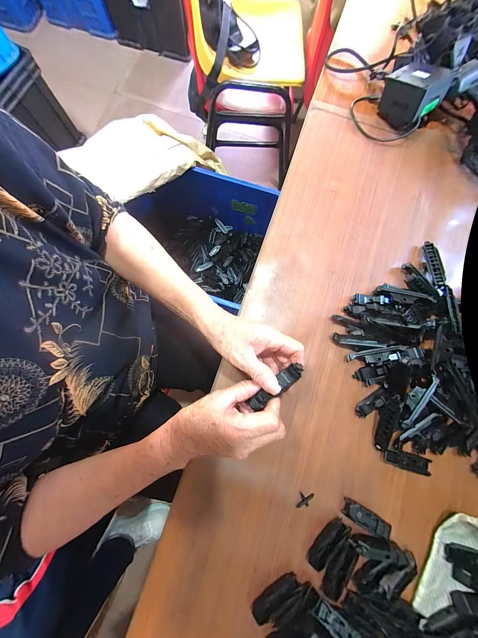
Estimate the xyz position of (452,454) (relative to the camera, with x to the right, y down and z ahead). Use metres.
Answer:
(0.310, 0.197, 0.323)

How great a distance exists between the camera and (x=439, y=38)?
14.57 inches

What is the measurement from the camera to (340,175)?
394 millimetres

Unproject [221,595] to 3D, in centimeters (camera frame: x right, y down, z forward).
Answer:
(-2.3, 35.3, 28.4)

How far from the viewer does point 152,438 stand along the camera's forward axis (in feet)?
0.82

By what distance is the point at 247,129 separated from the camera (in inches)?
42.72

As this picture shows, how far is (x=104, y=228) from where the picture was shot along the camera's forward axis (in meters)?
0.28

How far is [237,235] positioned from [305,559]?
94.5cm

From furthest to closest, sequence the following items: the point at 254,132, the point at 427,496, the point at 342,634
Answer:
the point at 254,132, the point at 427,496, the point at 342,634

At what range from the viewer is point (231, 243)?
3.063ft

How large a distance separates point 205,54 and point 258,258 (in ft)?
2.36

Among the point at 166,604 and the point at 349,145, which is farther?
the point at 349,145

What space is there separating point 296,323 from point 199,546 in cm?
33.2

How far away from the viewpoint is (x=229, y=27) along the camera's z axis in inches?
25.15

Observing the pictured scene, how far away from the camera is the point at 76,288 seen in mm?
249

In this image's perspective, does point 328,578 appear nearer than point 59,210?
No

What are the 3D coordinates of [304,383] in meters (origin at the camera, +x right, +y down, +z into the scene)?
(0.099, 0.098, 0.335)

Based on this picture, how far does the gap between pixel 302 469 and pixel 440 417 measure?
0.21 metres

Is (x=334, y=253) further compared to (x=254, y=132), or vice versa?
(x=254, y=132)

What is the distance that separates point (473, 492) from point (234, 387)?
14.86 inches

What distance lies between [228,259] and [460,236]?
695 mm

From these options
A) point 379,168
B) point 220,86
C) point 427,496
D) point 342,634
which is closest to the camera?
point 342,634

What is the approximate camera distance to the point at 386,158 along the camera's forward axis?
40.7 centimetres
